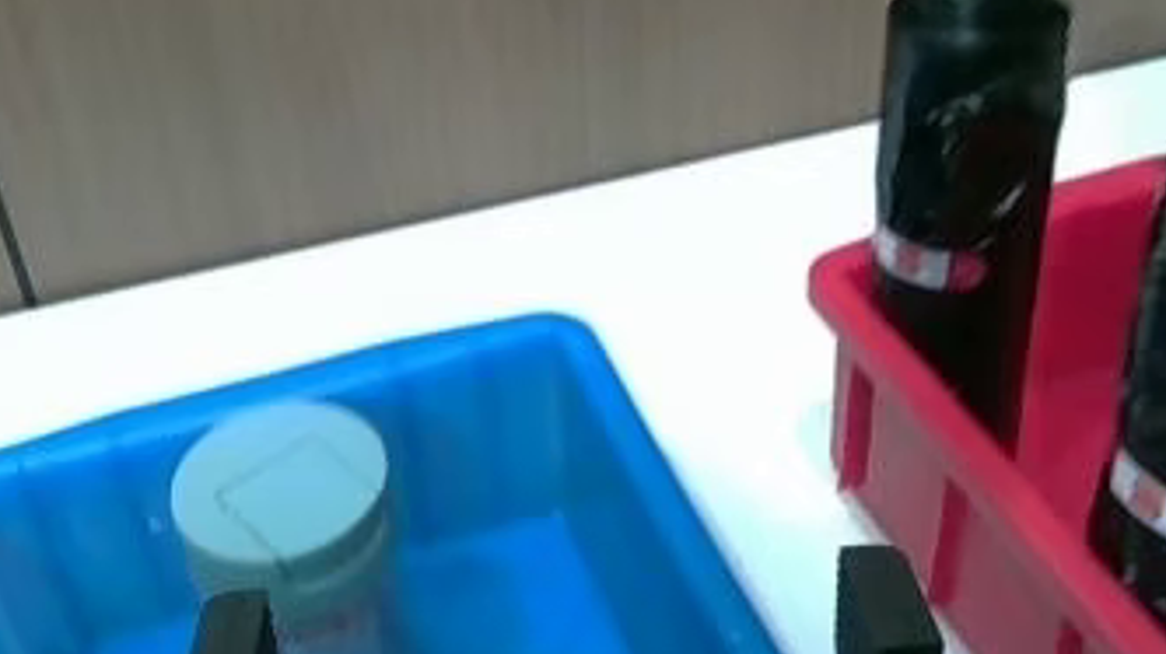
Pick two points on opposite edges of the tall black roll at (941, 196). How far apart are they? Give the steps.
Real size ≈ 3.8 cm
Opposite edges: (882, 192), (1046, 204)
Size in the image = √((1046 − 882)² + (204 − 192)²) = 164 px
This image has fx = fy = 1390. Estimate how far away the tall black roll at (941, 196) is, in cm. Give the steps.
Depth = focal length × real size ÷ size in the image = 1390 × 3.8 ÷ 164 = 32.2 cm
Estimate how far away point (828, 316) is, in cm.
36.3
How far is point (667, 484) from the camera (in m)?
0.310
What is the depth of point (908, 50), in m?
0.313
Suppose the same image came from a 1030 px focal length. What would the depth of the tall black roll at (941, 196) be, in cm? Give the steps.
Depth = focal length × real size ÷ size in the image = 1030 × 3.8 ÷ 164 = 23.9 cm
